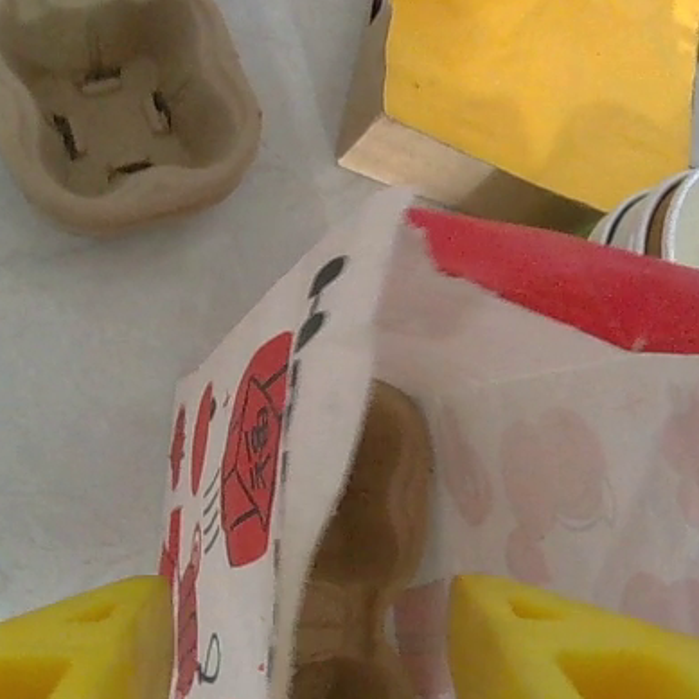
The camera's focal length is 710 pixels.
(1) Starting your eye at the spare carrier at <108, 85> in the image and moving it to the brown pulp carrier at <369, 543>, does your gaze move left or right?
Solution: right
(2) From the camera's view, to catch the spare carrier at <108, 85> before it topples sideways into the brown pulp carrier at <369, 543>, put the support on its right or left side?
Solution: right
